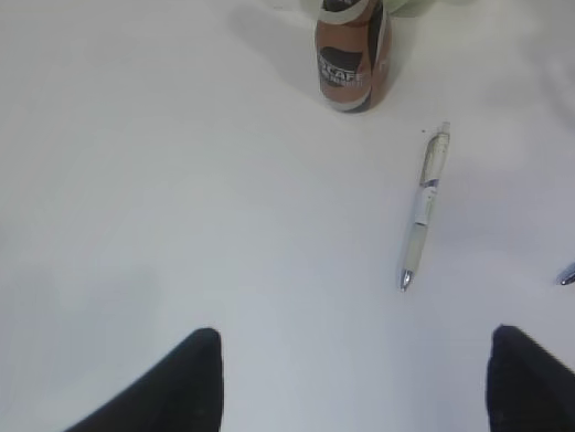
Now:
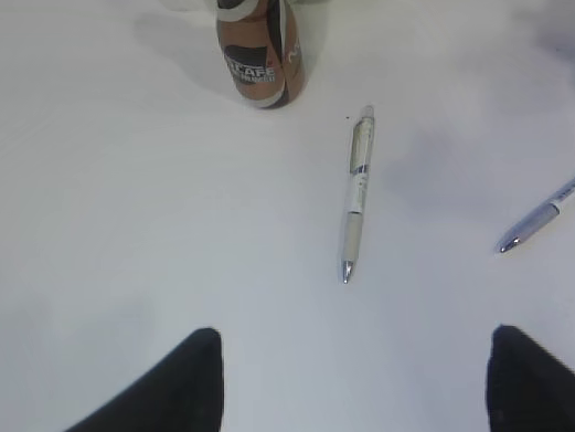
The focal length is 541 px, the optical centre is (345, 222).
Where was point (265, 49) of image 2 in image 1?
[360, 54]
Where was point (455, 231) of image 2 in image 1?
[517, 257]
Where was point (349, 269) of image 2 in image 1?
[408, 278]
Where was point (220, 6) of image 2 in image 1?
[326, 8]
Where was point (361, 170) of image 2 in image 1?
[432, 184]
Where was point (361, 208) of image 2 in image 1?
[427, 220]
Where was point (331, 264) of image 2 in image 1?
[389, 271]
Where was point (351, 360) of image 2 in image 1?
[398, 368]
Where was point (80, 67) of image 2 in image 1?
[175, 50]
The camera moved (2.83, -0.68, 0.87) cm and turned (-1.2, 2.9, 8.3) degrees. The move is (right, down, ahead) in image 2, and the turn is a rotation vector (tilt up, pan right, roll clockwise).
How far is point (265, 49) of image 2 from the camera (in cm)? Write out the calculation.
In image 1: (360, 54)
Lens distortion: small
With the camera's turn undone = (360, 54) rotated by (1.2, -2.9, -8.3) degrees = (307, 43)
Disparity in x = 307 - 265 = 42 px
Pixels from centre = 307 - 345 = -38 px
Depth = (focal length * move right - pixels from centre * move ahead) / disparity = (541 * 2.83 - (-38) * 0.87) / 42 = (1531.03 - (-33.06)) / 42 = 1564.09 / 42 = 37.2 cm
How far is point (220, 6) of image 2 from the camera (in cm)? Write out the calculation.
In image 1: (326, 8)
Lens distortion: small
With the camera's turn undone = (326, 8) rotated by (1.2, -2.9, -8.3) degrees = (266, 1)
Disparity in x = 266 - 220 = 46 px
Pixels from centre = 266 - 345 = -79 px
Depth = (focal length * move right - pixels from centre * move ahead) / disparity = (541 * 2.83 - (-79) * 0.87) / 46 = (1531.03 - (-68.73)) / 46 = 1599.76 / 46 = 34.8 cm
